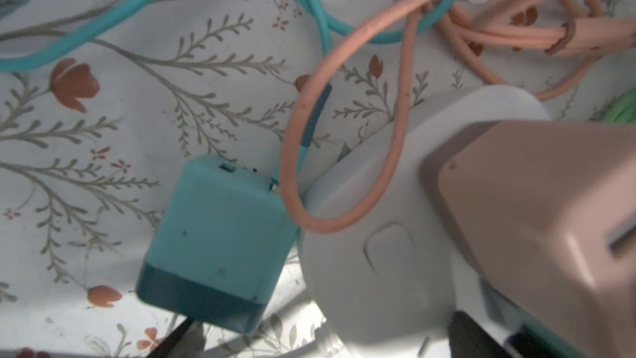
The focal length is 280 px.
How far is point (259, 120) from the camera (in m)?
0.106
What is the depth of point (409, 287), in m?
0.091
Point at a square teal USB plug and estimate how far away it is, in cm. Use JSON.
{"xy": [222, 242], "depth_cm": 8.5}
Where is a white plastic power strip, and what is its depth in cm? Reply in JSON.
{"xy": [389, 276], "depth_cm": 9.0}
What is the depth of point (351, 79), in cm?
10.8
